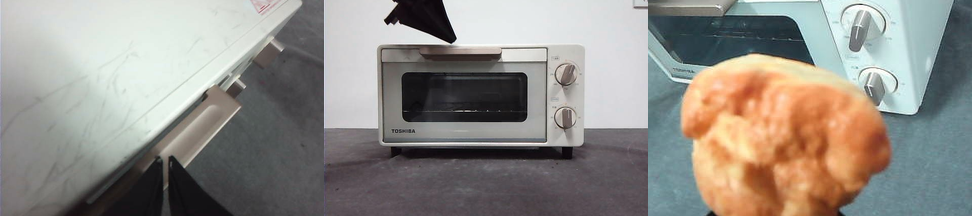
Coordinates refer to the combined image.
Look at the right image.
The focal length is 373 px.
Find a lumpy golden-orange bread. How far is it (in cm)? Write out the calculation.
Position in the image: (787, 160)
Opposite edges: (695, 78), (850, 202)
Apparent size = sqrt((850 - 695)^2 + (202 - 78)^2) = 198 px
Real size ≈ 4.6 cm
Depth = focal length * real size / apparent size = 373 * 4.6 / 198 = 8.7 cm
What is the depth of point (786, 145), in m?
0.08
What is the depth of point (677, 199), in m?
0.47
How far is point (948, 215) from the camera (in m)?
0.34
